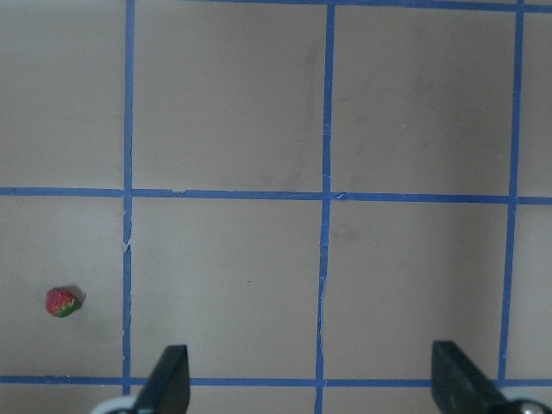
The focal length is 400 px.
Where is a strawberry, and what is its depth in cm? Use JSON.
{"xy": [60, 299], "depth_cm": 47.2}
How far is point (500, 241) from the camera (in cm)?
50.7
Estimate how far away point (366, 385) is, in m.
0.510
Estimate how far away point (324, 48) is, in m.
0.490
